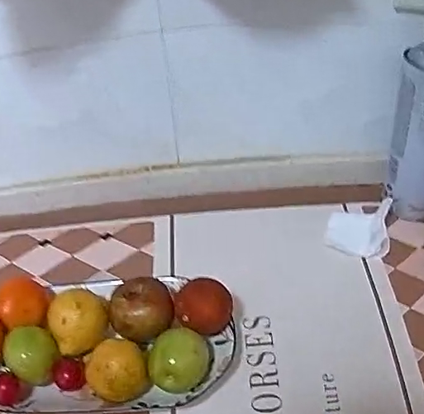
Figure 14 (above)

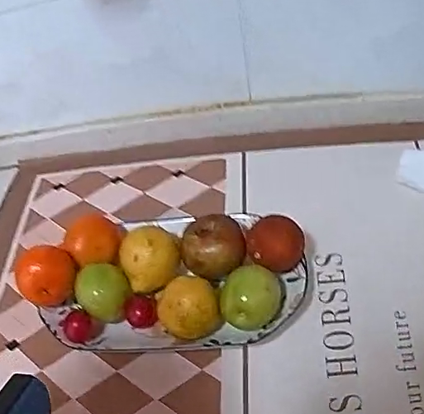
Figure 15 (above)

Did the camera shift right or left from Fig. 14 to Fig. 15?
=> left
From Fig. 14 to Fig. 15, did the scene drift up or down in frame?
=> up
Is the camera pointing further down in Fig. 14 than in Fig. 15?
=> no
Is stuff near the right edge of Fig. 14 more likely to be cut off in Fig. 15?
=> yes
